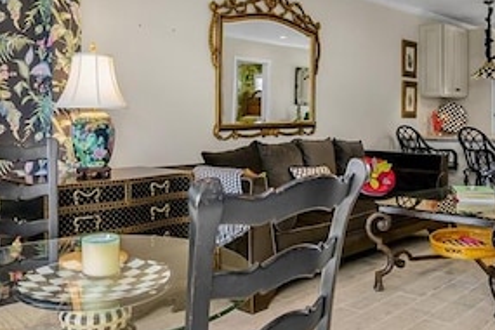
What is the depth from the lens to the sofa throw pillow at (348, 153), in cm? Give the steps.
Opposite edges: (341, 138), (341, 174)
Actual size parallel to the image plane ≈ 33.4 cm
Apparent size = 174 - 138 = 36 px
Focal length ≈ 570 px
Depth = focal length · actual size / apparent size = 570 · 33.4 / 36 = 528.8 cm
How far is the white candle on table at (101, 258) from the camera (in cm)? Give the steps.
Opposite edges: (101, 232), (101, 278)
Actual size parallel to the image plane ≈ 14.6 cm
Apparent size = 278 - 232 = 46 px
Depth = focal length · actual size / apparent size = 570 · 14.6 / 46 = 180.9 cm
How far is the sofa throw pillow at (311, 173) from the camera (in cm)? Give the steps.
Opposite edges: (289, 173), (332, 171)
Actual size parallel to the image plane ≈ 32.4 cm
Apparent size = √((332 - 289)² + (173 - 171)²) = 43 px
Depth = focal length · actual size / apparent size = 570 · 32.4 / 43 = 429.5 cm
